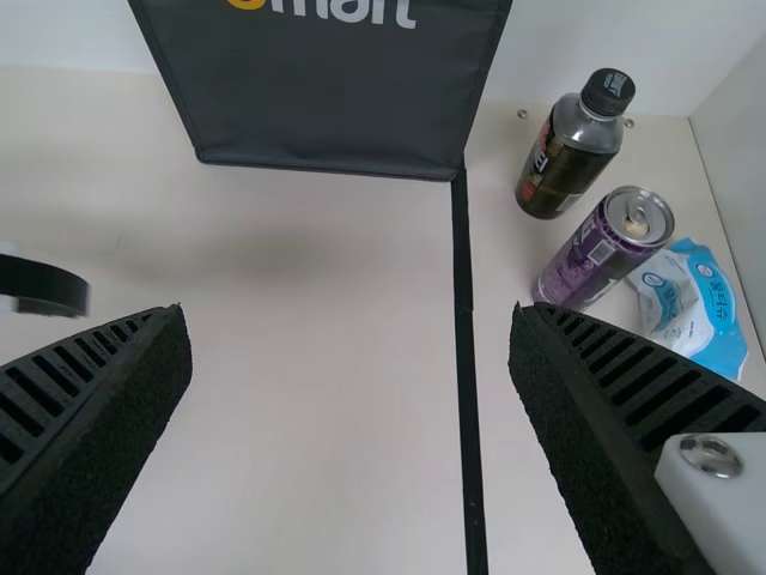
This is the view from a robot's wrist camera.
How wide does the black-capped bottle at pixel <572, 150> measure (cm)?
7 centimetres
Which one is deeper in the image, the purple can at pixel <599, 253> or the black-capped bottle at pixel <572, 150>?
the black-capped bottle
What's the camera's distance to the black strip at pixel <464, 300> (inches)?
19 inches
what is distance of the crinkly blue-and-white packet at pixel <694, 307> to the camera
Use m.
0.42 metres
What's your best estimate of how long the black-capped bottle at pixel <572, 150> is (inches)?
7 inches
